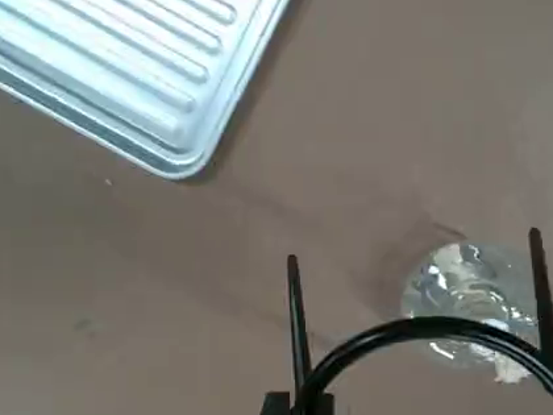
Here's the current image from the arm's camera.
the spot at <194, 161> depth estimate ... 34.0cm
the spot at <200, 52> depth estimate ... 33.7cm
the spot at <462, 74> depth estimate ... 31.4cm
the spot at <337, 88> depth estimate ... 32.8cm
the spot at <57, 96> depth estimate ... 35.5cm
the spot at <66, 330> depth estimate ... 38.1cm
